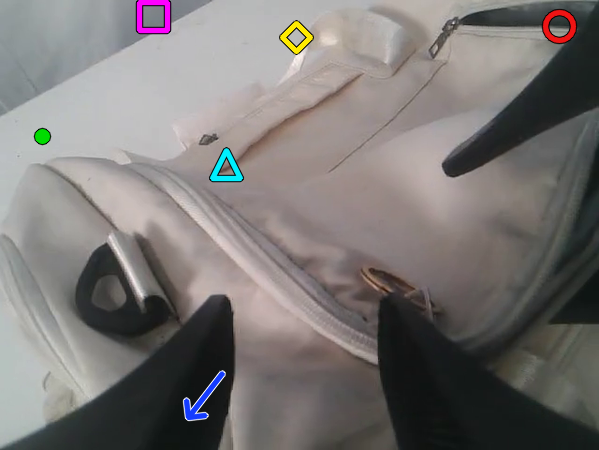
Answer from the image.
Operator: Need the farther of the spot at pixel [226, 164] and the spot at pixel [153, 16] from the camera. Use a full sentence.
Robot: Ranking the spot at pixel [226, 164] and the spot at pixel [153, 16] by depth, the farther comes out as the spot at pixel [153, 16].
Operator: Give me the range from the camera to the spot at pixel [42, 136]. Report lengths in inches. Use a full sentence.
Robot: From where the picture was taken, the spot at pixel [42, 136] is about 21.7 in away.
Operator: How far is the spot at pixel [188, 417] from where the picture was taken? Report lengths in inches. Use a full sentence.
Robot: The spot at pixel [188, 417] is at a depth of 3.0 in.
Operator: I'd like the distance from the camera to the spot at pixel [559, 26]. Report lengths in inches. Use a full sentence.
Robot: Seen from the camera, the spot at pixel [559, 26] lies at a depth of 12.9 in.
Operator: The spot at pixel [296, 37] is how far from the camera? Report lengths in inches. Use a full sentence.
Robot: The camera sees the spot at pixel [296, 37] at a depth of 24.4 in.
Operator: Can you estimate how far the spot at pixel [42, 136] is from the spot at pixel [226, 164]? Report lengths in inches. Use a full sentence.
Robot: The actual distance between the spot at pixel [226, 164] and the spot at pixel [42, 136] is close to 11.4 in.
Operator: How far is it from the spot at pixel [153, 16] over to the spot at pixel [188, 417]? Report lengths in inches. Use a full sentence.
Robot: A straight line from the spot at pixel [153, 16] to the spot at pixel [188, 417] would be 26.4 in long.
